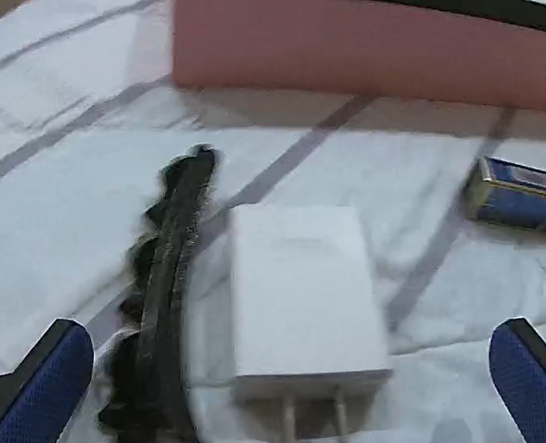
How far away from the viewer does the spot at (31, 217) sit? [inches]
5.4 in
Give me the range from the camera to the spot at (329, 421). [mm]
113 mm
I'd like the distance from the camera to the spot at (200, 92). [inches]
7.5 in
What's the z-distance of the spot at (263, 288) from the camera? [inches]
4.6 in
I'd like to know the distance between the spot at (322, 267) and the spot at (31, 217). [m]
0.090 m
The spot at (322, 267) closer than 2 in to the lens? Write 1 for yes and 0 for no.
0
